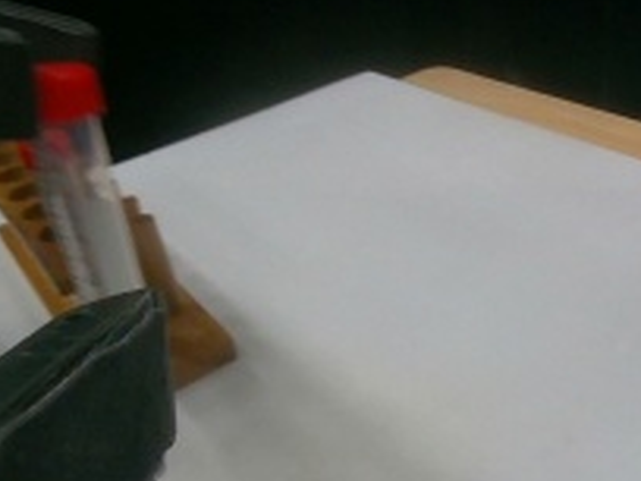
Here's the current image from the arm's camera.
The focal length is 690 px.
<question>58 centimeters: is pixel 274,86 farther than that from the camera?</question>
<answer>Yes.</answer>
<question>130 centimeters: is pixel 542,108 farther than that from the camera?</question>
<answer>No.</answer>
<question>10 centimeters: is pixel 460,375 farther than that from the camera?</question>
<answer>Yes.</answer>
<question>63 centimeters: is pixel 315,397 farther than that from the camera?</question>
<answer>No.</answer>
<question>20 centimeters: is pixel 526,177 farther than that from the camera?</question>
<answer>Yes.</answer>
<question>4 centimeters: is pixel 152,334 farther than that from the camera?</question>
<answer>Yes.</answer>
